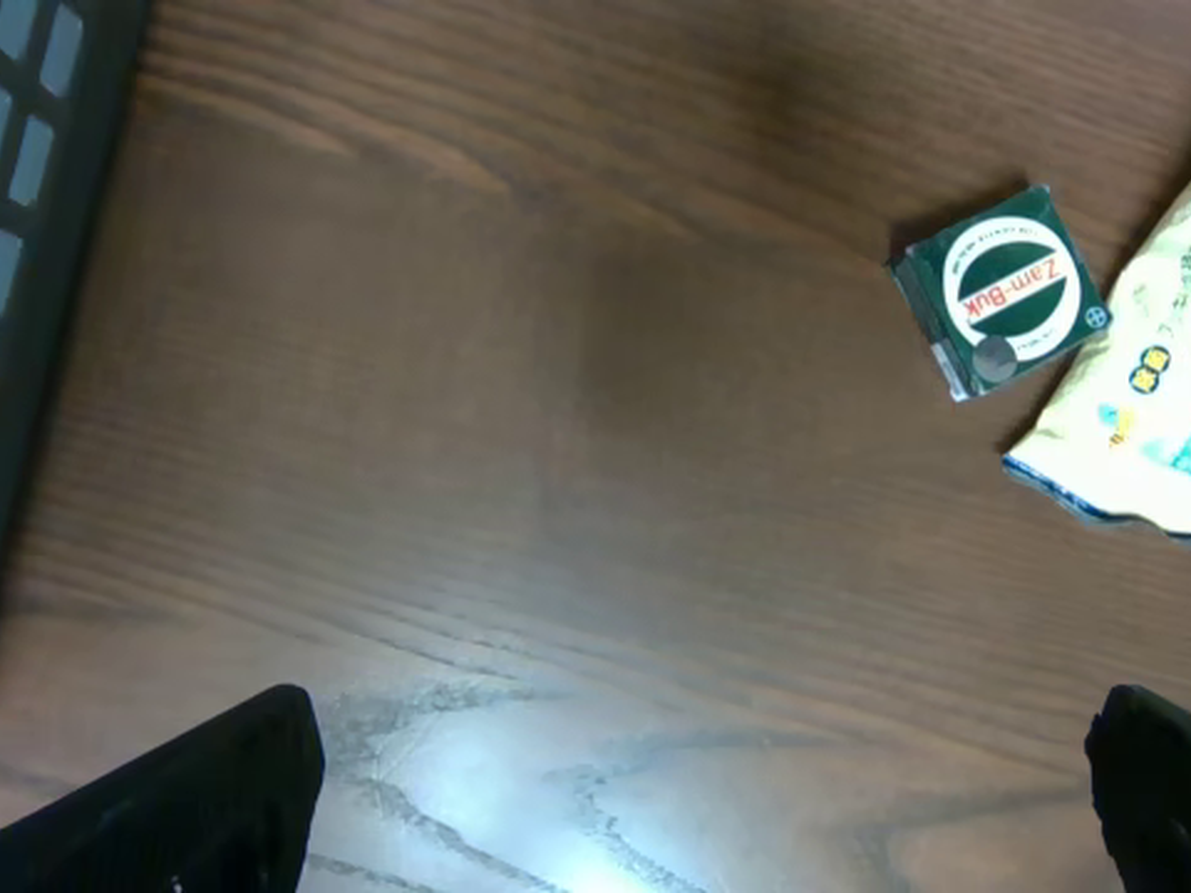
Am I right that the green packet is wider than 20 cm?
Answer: No
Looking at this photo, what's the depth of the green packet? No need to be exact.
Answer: About 31 cm
